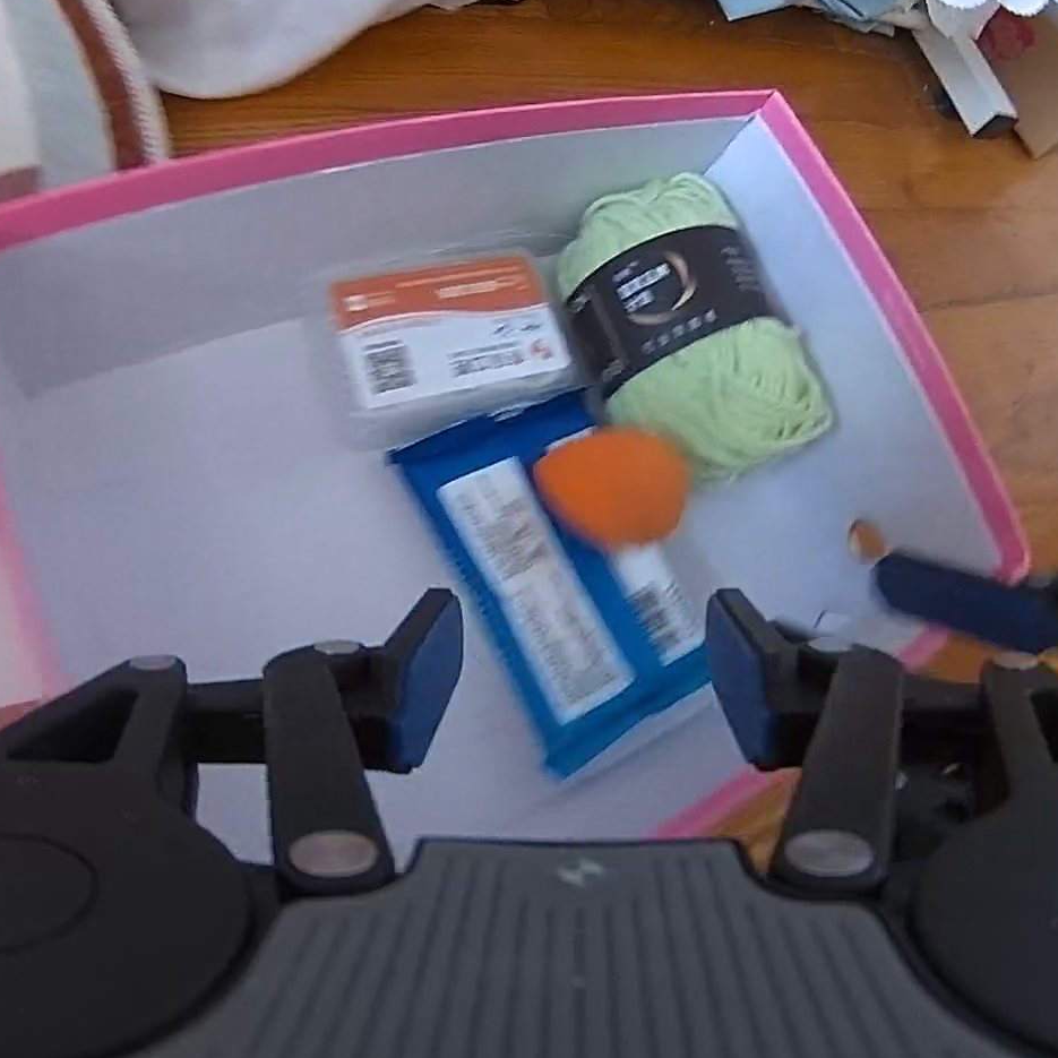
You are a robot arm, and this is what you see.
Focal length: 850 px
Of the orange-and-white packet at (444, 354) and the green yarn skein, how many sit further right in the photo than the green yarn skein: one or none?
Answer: none
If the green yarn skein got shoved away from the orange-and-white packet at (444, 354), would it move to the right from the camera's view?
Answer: yes
